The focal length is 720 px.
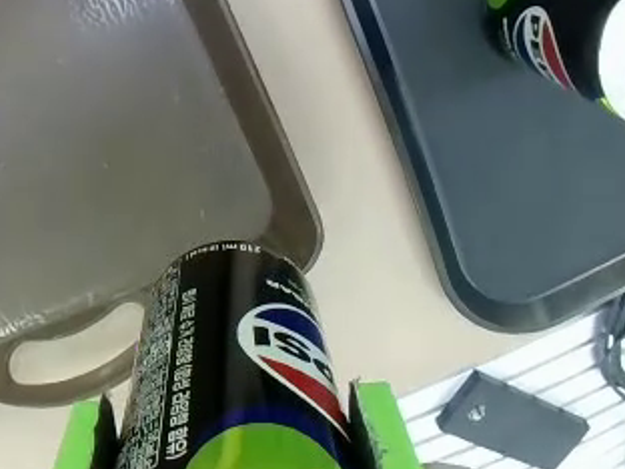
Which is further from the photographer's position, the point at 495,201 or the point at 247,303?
the point at 495,201

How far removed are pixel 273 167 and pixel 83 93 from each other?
0.321 ft

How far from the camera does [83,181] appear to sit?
13.38 inches

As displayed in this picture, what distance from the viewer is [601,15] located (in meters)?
0.231

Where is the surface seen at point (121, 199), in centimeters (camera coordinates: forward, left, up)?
(34.7, 9.4, 1.7)

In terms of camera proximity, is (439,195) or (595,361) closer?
(439,195)

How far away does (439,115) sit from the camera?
0.356 metres

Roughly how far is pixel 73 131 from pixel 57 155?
15 mm

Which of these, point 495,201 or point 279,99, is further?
point 495,201

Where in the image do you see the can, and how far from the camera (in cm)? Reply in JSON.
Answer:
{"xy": [239, 401], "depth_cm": 12.1}

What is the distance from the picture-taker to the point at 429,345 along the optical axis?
1.362 feet

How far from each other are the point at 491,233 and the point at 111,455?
0.976 ft

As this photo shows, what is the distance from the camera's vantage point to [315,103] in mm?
346

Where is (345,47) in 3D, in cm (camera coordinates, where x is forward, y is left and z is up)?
(33.7, -1.7, 8.9)

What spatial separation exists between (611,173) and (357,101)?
156 mm

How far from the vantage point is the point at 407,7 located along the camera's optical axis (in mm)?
331

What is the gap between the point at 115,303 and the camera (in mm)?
369

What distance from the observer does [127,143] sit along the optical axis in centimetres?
33.5
